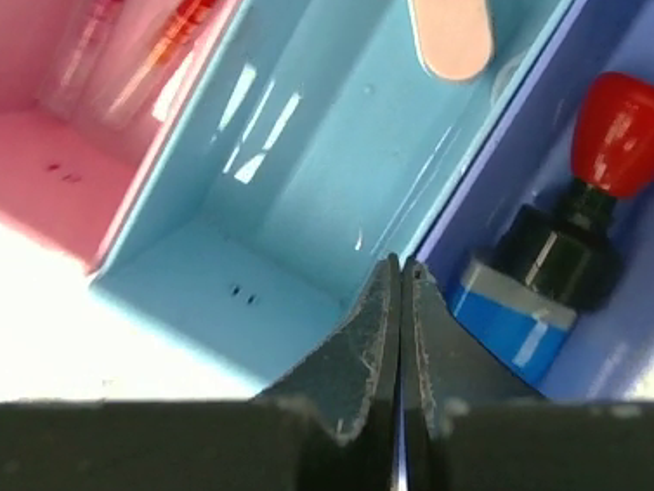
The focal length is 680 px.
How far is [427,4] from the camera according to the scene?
0.645ft

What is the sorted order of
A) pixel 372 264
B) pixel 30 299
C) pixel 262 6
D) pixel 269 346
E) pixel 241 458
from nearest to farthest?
pixel 241 458 < pixel 262 6 < pixel 269 346 < pixel 372 264 < pixel 30 299

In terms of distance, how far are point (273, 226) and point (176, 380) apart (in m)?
0.081

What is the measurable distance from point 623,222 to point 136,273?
16.9 cm

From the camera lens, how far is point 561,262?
0.216 metres

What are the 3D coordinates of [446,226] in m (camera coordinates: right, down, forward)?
(0.034, -0.005, 0.191)

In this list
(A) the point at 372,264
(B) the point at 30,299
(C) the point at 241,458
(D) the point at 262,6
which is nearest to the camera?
(C) the point at 241,458

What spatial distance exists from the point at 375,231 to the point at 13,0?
143mm

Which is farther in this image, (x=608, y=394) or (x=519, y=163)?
(x=519, y=163)

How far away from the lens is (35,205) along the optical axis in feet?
0.698

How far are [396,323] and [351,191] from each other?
15.4cm

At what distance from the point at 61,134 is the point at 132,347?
0.302 ft

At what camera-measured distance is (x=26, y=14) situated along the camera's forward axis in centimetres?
22.8

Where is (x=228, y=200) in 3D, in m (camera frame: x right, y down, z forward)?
(-0.037, -0.018, 0.266)

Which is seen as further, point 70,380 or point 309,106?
point 70,380

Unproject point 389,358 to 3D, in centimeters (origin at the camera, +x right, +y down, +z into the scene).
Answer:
(0.9, 1.5, 9.3)

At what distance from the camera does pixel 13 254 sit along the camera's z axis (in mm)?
293

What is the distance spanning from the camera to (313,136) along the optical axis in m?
0.254

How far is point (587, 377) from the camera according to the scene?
216 millimetres

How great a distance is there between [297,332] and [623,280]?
112 mm

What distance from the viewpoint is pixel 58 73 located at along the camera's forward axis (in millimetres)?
259

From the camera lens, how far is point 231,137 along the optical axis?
25.1cm
